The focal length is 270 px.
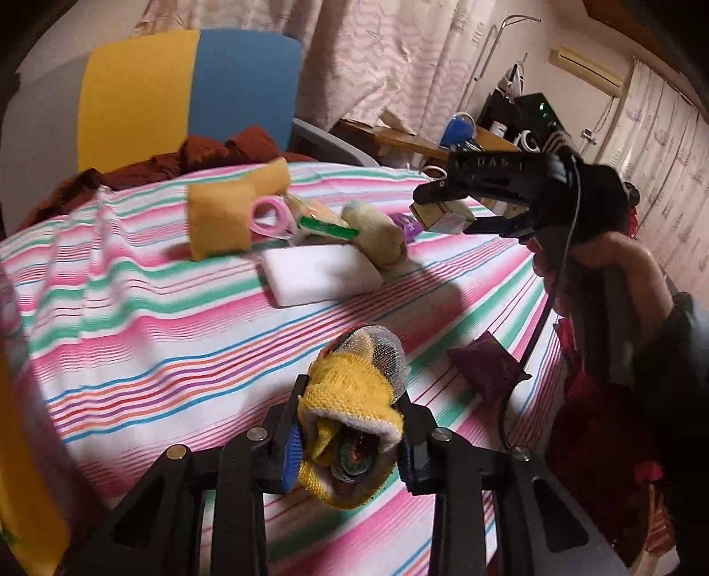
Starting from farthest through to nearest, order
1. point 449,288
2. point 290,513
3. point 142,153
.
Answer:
point 142,153, point 449,288, point 290,513

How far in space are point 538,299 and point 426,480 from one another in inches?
16.18

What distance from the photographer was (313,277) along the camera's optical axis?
0.720ft

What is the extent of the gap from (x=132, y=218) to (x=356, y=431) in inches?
12.67

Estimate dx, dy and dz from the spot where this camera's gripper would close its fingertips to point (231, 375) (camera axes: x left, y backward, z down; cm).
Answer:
(7.3, -2.7, 0.7)

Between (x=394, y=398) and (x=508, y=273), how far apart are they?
0.383m

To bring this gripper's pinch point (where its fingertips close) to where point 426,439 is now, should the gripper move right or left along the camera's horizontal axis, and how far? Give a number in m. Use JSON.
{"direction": "right", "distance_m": 0.024}

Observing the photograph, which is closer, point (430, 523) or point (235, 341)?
point (430, 523)

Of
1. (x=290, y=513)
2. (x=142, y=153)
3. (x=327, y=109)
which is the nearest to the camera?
(x=290, y=513)

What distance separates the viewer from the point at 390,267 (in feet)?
0.904

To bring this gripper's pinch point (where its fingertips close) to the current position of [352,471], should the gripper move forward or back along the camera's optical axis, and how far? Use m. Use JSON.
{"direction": "back", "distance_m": 0.049}

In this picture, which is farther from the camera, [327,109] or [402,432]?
[327,109]

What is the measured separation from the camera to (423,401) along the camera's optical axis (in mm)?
183

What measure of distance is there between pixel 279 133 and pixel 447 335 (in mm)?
898

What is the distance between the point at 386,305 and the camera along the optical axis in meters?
0.246

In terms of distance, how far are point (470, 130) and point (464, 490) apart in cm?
217.8

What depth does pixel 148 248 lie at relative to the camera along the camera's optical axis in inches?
8.21

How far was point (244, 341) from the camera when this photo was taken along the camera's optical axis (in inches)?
7.05

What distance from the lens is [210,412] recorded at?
0.135 metres

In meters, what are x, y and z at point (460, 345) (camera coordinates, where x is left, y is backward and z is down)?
(-0.103, -0.234, 0.033)

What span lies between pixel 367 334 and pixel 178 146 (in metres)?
0.874

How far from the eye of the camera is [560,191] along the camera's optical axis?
11.5cm

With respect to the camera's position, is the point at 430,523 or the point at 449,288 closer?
the point at 430,523

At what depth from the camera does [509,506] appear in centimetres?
4.8

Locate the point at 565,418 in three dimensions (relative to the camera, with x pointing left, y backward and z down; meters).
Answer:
(-0.198, -0.176, 0.100)

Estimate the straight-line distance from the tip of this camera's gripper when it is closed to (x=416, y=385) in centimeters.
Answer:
8.2

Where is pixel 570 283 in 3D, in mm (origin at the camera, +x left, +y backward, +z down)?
(-143, -132, -17)
